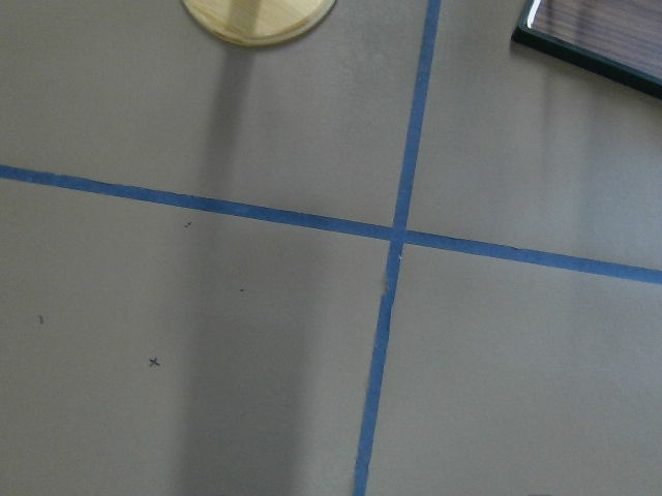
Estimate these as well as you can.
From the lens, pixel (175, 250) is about 37.0 centimeters away.
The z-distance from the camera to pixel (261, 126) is 37.4 centimeters.
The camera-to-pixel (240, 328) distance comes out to 36.4 centimeters.
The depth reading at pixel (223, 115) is 37.6 centimeters.
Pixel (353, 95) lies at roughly 37.3 centimeters from the camera.
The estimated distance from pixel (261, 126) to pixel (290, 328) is 15.8 centimeters.
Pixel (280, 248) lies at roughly 36.7 centimeters from the camera.
